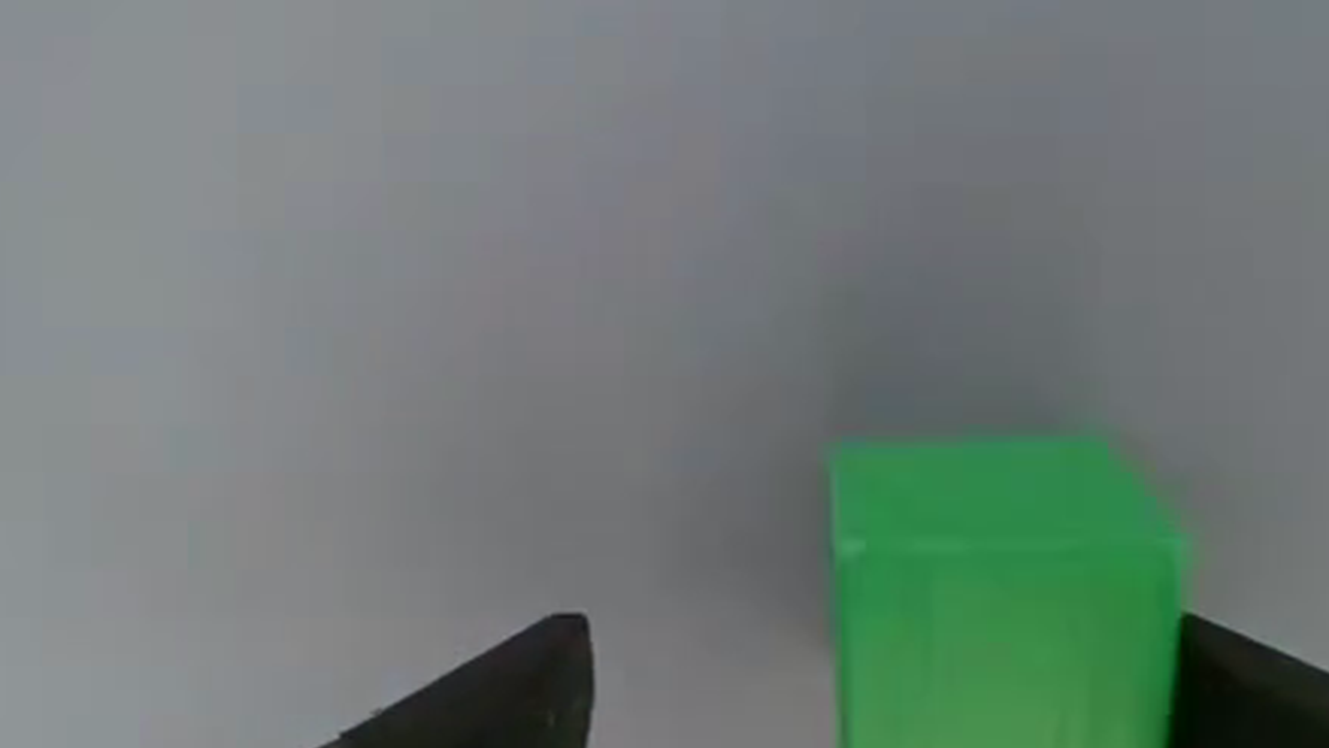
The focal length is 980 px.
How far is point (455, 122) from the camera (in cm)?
10.0
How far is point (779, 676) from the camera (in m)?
0.124
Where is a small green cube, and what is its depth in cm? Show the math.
Pixel: (997, 634)
Endpoints: (837, 641), (1178, 629)
Size in pixels = √((1178 − 837)² + (641 − 629)²) = 341 px
Actual size ≈ 3.1 cm
Depth = focal length × actual size / size in pixels = 980 × 3.1 / 341 = 8.9 cm
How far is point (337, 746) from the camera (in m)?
0.073
